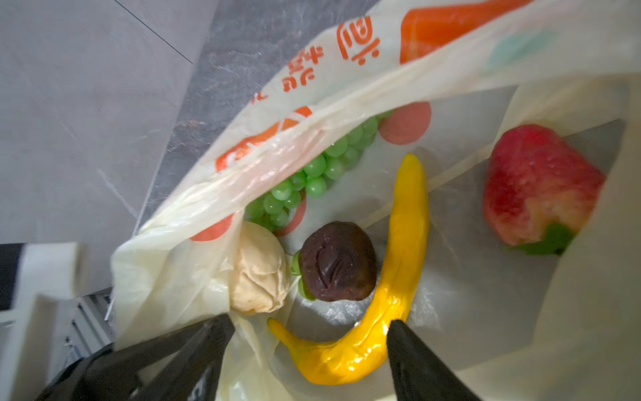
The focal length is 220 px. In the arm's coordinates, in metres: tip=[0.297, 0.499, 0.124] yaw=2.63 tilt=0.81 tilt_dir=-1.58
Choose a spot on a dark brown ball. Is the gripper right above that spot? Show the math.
Dark brown ball: pixel (338, 260)
Where the gripper would land: (352, 297)
Offset right in the image ≈ -0.006 m
Offset up in the image ≈ 0.024 m
Image right, in the arm's axes = (cos(yaw), sin(yaw)) = (cos(2.63), sin(2.63)) = (-0.872, 0.490)
Image up, in the arm's axes = (-sin(yaw), cos(yaw)) = (-0.490, -0.872)
Move = offset right * image right + offset up * image up = -0.006 * (-0.872, 0.490) + 0.024 * (-0.490, -0.872) = (-0.007, -0.024) m
Goal = tip + move = (0.297, 0.499) + (-0.007, -0.024) = (0.290, 0.475) m
Length of the move = sqrt((-0.007)^2 + (-0.024)^2) = 0.025 m
Lined up (within 0.02 m)? 0.025 >= 0.02, so no
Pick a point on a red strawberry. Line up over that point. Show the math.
Red strawberry: pixel (538, 184)
Where the gripper would land: (352, 297)
Offset right in the image ≈ 0.106 m
Offset up in the image ≈ 0.062 m
Image right, in the arm's axes = (cos(yaw), sin(yaw)) = (cos(2.63), sin(2.63)) = (-0.872, 0.490)
Image up, in the arm's axes = (-sin(yaw), cos(yaw)) = (-0.490, -0.872)
Move = offset right * image right + offset up * image up = 0.106 * (-0.872, 0.490) + 0.062 * (-0.490, -0.872) = (-0.123, -0.002) m
Goal = tip + move = (0.297, 0.499) + (-0.123, -0.002) = (0.174, 0.497) m
Length of the move = sqrt((-0.123)^2 + (-0.002)^2) = 0.123 m
Lined up before the move (within 0.02 m)? 0.123 >= 0.02, so no
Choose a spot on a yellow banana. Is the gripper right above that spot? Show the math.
Yellow banana: pixel (399, 260)
Where the gripper would land: (352, 297)
Offset right in the image ≈ 0.032 m
Offset up in the image ≈ 0.024 m
Image right, in the arm's axes = (cos(yaw), sin(yaw)) = (cos(2.63), sin(2.63)) = (-0.872, 0.490)
Image up, in the arm's axes = (-sin(yaw), cos(yaw)) = (-0.490, -0.872)
Move = offset right * image right + offset up * image up = 0.032 * (-0.872, 0.490) + 0.024 * (-0.490, -0.872) = (-0.040, -0.005) m
Goal = tip + move = (0.297, 0.499) + (-0.040, -0.005) = (0.257, 0.494) m
Length of the move = sqrt((-0.040)^2 + (-0.005)^2) = 0.040 m
Lined up (within 0.02 m)? 0.040 >= 0.02, so no
